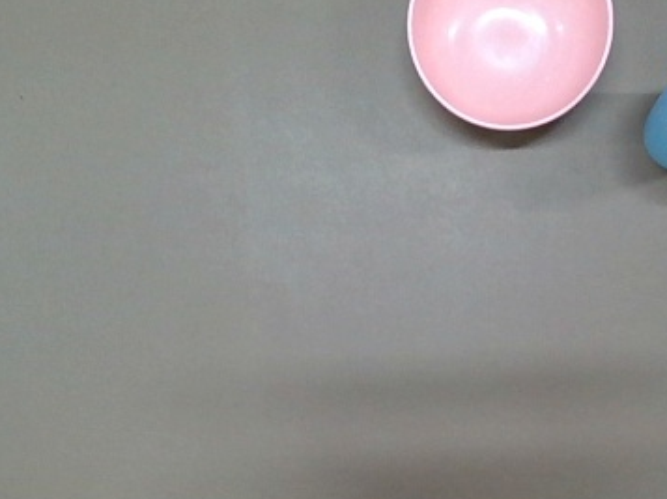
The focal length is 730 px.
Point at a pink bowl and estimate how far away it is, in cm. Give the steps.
Position in the image: (512, 12)
Edge pixels: (408, 23), (611, 23)
Span in the image = 611 − 408 = 203 px
Physical span ≈ 13.6 cm
Depth = focal length × physical span ÷ span in the image = 730 × 13.6 ÷ 203 = 48.9 cm
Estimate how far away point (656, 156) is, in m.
0.521
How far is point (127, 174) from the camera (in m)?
0.546
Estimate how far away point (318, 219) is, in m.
0.546
